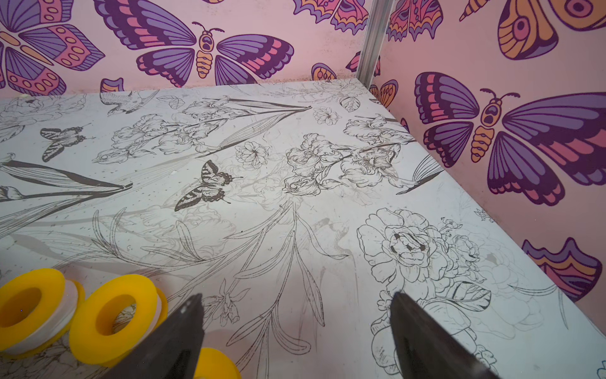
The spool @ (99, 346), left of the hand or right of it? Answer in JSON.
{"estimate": "left"}

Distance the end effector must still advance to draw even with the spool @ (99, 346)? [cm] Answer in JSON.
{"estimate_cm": 2.6}

